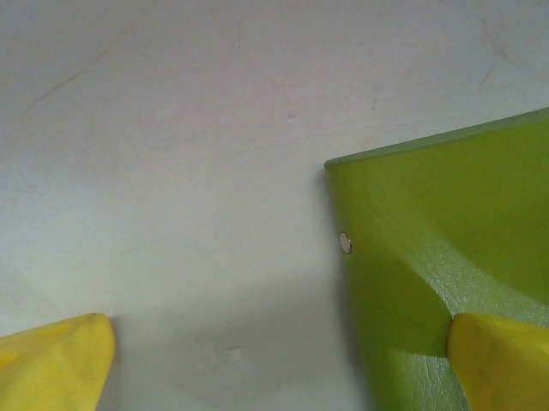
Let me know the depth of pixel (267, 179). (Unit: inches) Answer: 3.8in.
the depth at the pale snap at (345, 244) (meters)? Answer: 0.089m.
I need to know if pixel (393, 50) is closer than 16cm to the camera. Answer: Yes.
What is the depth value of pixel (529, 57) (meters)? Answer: 0.099m.
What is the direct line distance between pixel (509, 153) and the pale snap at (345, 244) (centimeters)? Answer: 4.9cm.
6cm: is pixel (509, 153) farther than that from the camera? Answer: Yes.
